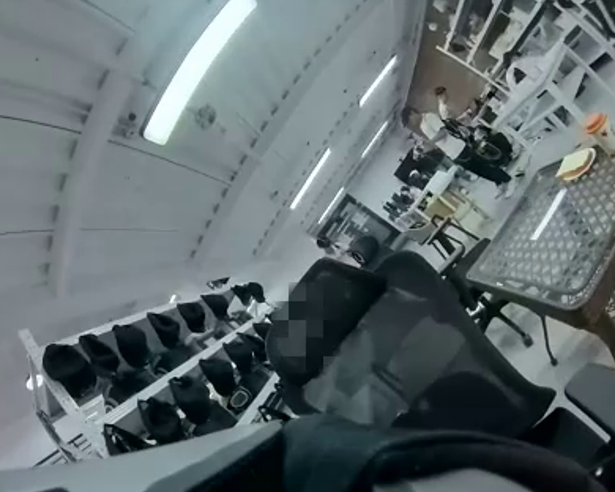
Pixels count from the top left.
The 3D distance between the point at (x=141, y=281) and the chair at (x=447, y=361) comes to 3.0 m.
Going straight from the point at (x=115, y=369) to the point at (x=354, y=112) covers 5.4 m.
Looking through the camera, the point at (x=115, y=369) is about 0.8 m away.
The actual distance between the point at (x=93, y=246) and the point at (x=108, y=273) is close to 0.4 m.
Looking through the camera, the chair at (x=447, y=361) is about 0.5 m away.
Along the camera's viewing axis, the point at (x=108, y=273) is 2.0 m out.
